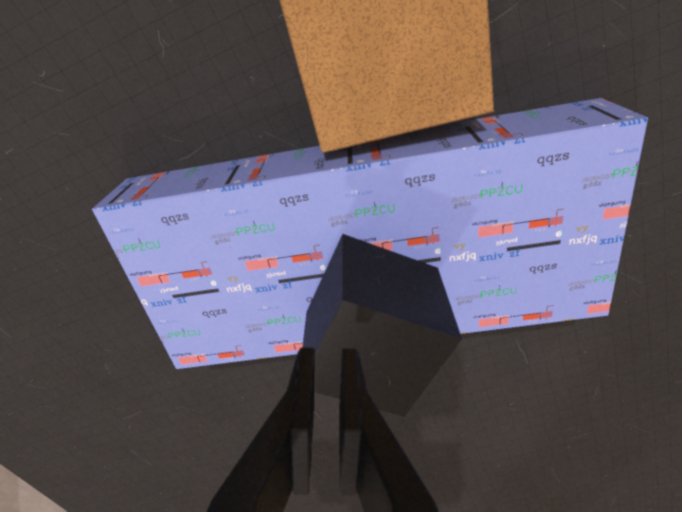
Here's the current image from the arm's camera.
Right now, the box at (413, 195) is eighty-seven millimetres from the gripper tips.
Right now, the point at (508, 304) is one hundred seventeen millimetres from the gripper tips.
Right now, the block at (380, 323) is thirty-one millimetres from the gripper tips.
